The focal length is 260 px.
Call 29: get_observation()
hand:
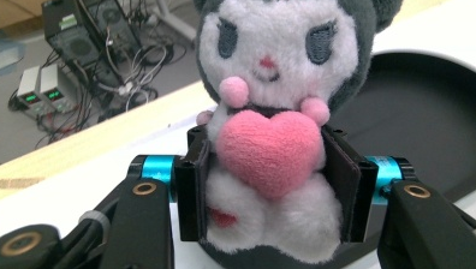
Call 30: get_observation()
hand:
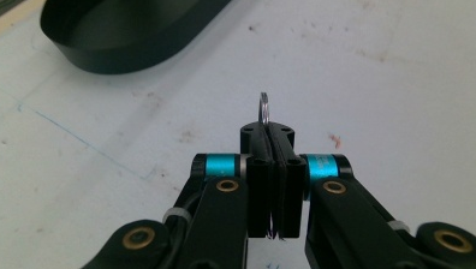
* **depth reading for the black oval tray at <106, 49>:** 208 millimetres.
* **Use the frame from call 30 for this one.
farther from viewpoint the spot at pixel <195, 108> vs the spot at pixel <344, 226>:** The spot at pixel <195, 108>.
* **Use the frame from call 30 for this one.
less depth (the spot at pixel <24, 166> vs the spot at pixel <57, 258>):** The spot at pixel <57, 258>.
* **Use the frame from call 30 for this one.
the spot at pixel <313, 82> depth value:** 211 millimetres.
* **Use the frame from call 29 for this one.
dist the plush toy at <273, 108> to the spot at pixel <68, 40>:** 1342 millimetres.
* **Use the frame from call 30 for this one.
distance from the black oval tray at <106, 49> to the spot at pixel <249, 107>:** 124 millimetres.
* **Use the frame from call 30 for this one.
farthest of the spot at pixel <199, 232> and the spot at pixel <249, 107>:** The spot at pixel <249, 107>.
